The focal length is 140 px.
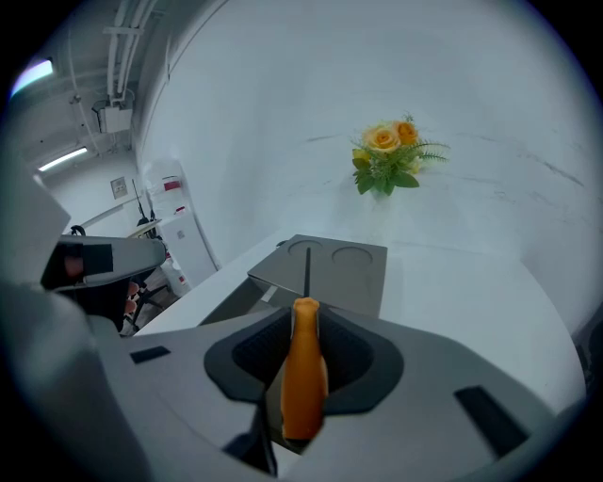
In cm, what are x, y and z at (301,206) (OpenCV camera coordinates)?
(-1.0, -11.6, 48.0)

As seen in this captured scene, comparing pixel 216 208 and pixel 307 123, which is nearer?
pixel 307 123

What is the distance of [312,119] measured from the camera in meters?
0.332

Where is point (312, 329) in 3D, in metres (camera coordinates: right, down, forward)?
(0.006, 0.069, 0.100)

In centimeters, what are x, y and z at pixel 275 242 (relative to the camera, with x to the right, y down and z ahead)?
(-9.8, 0.7, 47.3)

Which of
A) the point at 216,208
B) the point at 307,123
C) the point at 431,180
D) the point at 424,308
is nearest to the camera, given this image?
the point at 424,308

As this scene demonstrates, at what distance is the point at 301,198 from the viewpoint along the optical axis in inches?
18.40

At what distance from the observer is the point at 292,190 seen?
0.470 meters

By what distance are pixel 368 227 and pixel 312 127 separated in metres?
0.327

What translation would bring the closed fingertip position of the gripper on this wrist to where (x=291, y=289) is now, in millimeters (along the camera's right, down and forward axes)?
(-14, 23, 108)

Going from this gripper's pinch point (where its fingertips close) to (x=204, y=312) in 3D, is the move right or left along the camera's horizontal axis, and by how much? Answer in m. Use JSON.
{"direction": "left", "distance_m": 0.192}

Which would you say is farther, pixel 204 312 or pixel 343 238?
pixel 343 238

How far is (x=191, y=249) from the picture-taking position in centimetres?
101.5

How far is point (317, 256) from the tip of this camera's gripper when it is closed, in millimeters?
183

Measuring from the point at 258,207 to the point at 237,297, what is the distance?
433 mm

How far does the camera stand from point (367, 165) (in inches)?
8.95

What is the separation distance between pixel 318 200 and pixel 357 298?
0.333 metres

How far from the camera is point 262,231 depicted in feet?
2.094

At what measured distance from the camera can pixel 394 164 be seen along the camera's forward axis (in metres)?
0.188

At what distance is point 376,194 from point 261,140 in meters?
0.431

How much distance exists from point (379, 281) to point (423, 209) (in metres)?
0.261

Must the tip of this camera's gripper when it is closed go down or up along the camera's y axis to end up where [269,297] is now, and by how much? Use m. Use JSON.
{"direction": "down", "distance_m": 0.055}

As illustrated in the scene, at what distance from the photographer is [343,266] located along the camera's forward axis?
24.6 centimetres

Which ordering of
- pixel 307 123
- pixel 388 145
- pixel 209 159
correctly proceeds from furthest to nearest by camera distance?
pixel 209 159, pixel 307 123, pixel 388 145

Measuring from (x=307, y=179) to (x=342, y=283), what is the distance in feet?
1.115

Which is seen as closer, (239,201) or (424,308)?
(424,308)

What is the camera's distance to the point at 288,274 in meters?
0.247
